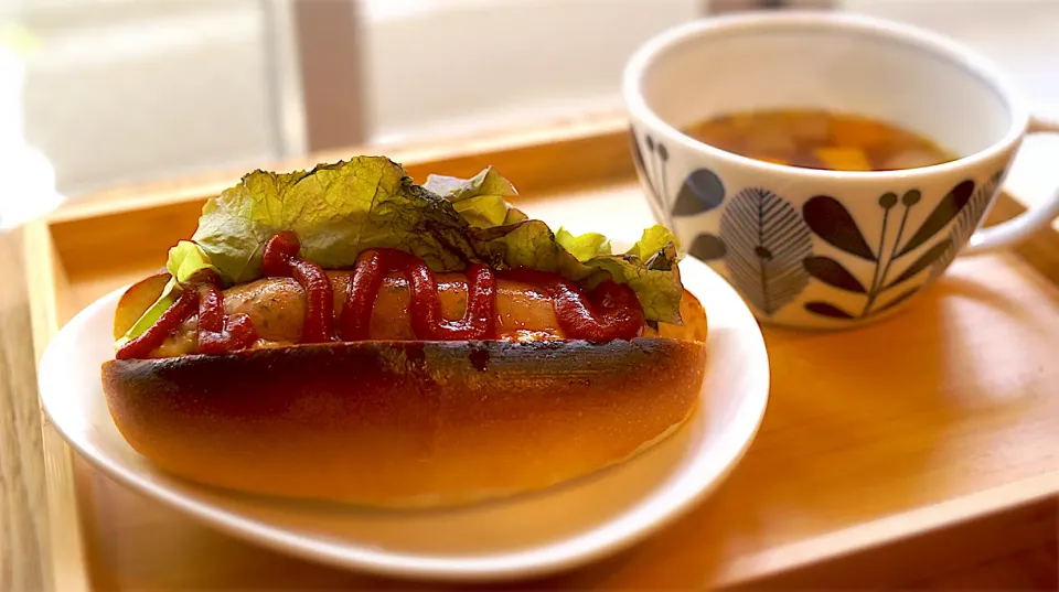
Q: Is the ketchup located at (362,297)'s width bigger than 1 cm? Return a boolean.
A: True
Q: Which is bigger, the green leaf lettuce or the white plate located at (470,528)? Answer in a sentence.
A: In the comparison of the white plate located at (470,528) and the green leaf lettuce, the larger is the white plate.
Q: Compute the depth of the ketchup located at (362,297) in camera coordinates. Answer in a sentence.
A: The z-distance from the camera to the ketchup located at (362,297) is 44.1 cm.
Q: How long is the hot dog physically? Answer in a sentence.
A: Taking its longest dimension, the hot dog measures about 16.3 cm.
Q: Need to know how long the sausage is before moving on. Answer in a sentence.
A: The actual length of the sausage is close to 11.3 cm.
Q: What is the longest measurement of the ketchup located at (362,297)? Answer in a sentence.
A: From one end to the other, the ketchup located at (362,297) is roughly 14.6 cm.
